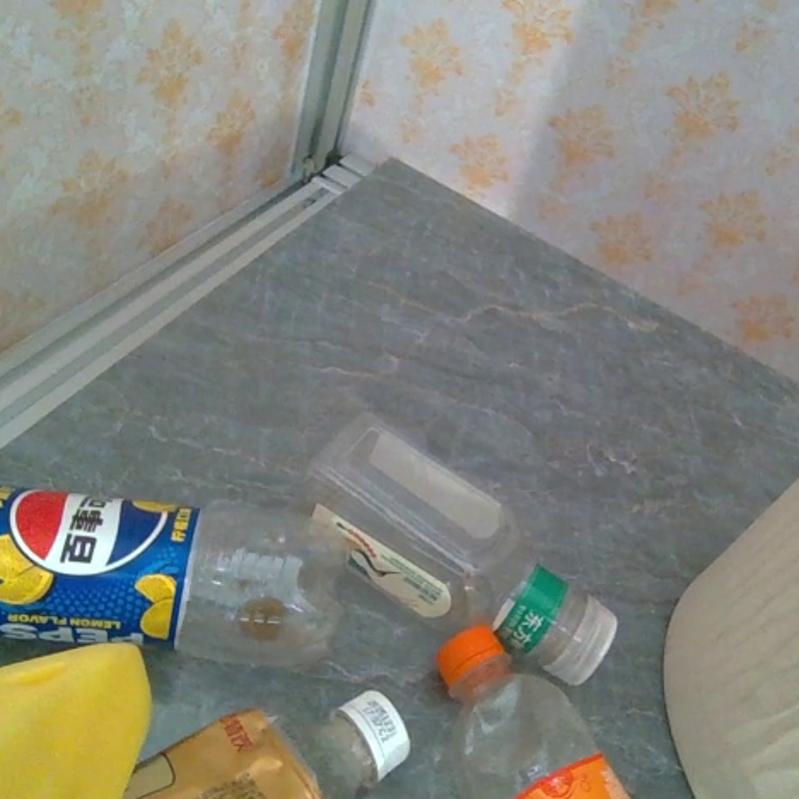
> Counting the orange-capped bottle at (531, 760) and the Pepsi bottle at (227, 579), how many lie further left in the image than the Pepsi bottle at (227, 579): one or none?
none
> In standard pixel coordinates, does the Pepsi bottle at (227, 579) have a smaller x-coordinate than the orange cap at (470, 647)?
yes
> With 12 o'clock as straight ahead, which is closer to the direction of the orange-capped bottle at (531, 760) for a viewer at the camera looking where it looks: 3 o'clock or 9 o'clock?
3 o'clock
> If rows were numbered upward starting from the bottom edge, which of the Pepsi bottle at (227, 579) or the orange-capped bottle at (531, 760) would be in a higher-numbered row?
the Pepsi bottle
